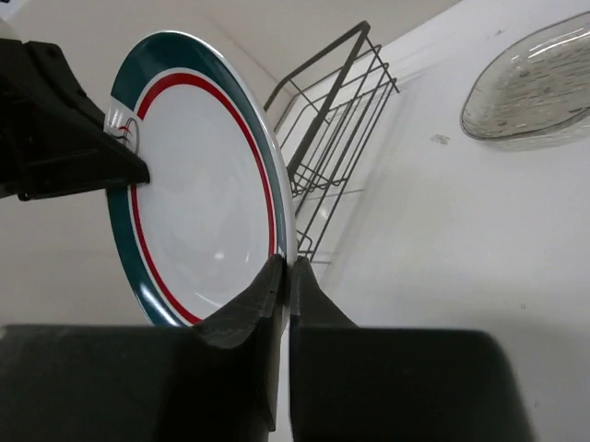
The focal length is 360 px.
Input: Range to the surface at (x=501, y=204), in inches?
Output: 12
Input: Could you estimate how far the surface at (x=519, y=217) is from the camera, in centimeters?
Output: 28
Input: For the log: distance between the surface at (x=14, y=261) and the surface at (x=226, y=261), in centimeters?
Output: 65
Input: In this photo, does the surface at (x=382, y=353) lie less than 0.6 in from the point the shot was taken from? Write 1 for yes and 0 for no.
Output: 0
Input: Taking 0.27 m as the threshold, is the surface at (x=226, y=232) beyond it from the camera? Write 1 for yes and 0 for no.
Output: 0
